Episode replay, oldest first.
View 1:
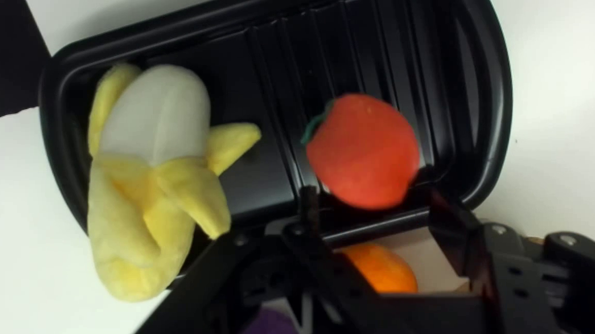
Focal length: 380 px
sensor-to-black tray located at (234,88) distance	0.23 meters.
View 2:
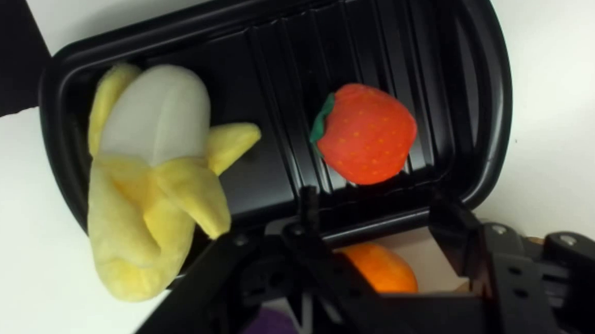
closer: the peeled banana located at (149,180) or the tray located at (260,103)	The peeled banana.
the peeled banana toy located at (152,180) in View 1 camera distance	0.19 meters.
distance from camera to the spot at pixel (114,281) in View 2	0.20 meters.
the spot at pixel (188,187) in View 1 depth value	0.19 meters.
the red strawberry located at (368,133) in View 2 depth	0.19 meters.
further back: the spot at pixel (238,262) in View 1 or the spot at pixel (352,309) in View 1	The spot at pixel (238,262) in View 1.
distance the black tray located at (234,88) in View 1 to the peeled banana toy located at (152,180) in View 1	0.07 meters.
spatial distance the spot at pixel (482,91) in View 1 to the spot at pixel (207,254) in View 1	0.17 meters.
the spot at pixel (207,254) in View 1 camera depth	0.11 meters.
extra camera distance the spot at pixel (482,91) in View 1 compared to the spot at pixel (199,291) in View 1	0.11 meters.
